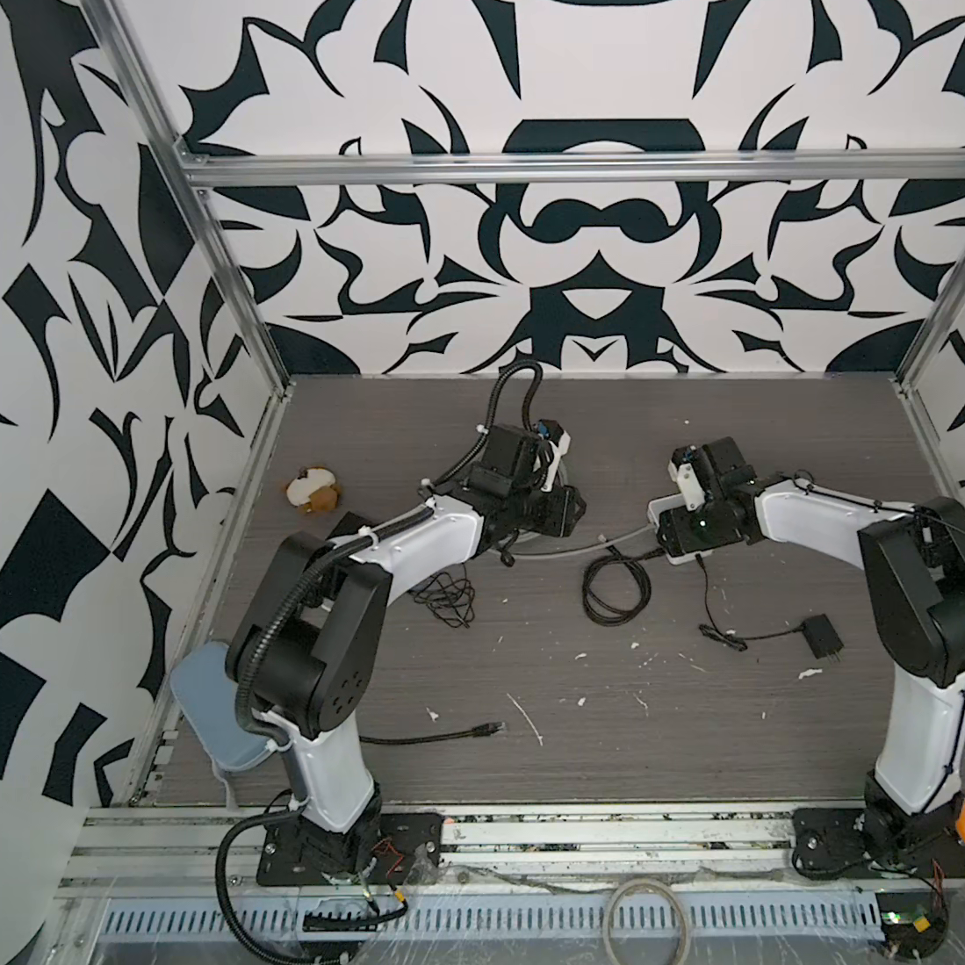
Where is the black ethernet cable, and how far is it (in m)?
(489, 729), 0.834 m
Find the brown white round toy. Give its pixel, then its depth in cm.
(315, 490), 104.2 cm
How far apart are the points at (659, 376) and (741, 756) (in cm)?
70.3
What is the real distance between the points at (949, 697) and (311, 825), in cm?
59.2
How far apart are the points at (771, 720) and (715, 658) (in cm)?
10.1
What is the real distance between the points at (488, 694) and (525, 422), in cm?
36.2
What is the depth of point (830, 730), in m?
0.850
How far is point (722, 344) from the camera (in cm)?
123.6
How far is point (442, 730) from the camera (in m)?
0.843
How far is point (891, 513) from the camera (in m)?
0.587
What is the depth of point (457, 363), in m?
1.270
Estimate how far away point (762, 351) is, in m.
1.252
